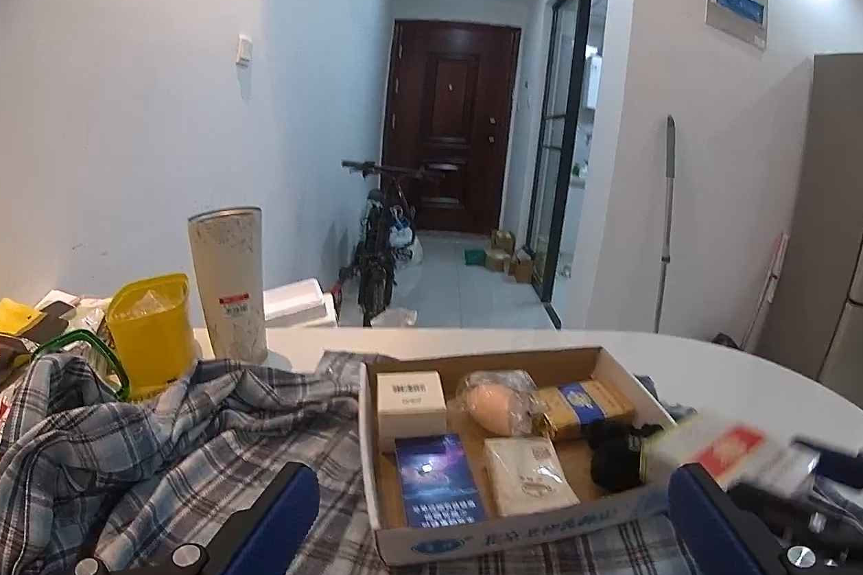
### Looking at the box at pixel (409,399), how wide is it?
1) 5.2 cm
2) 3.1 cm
1)

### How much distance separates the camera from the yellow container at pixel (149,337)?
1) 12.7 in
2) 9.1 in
1)

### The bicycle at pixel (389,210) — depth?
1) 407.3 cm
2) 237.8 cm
2)

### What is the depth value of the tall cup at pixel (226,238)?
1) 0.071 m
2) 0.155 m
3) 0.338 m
3)

